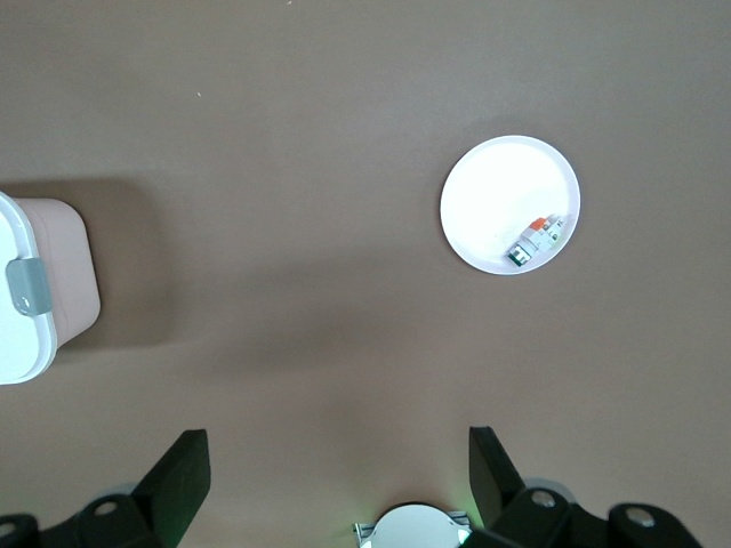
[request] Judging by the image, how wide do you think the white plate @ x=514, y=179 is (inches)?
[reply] ~7.2 inches
